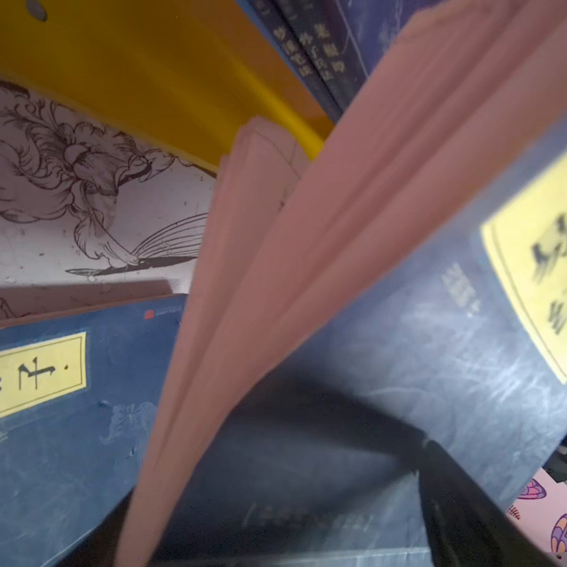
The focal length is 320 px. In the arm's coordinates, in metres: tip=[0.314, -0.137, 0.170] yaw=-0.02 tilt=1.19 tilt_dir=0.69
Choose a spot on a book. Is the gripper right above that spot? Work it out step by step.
Book: pixel (486, 300)
Going straight down, the gripper lands at: (304, 461)
Error right in the picture ~ -0.007 m (measured in the arm's xy plane; from this camera angle, the point appears right of the landing spot)
Error up in the picture ~ 0.042 m
Picture right, in the arm's axes = (cos(yaw), sin(yaw)) = (cos(-0.02), sin(-0.02)) = (1.000, -0.020)
Picture up, in the arm's axes = (-sin(yaw), cos(yaw)) = (0.020, 1.000)
Move = error right * picture right + error up * picture up = -0.007 * (1.000, -0.020) + 0.042 * (0.020, 1.000) = (-0.006, 0.042) m
New position = tip + move = (0.314, -0.137) + (-0.006, 0.042) = (0.308, -0.095) m
Distance to move = sqrt((-0.006)**2 + 0.042**2) = 0.042 m
Lined up (within 0.02 m)? 0.042 >= 0.02, so no
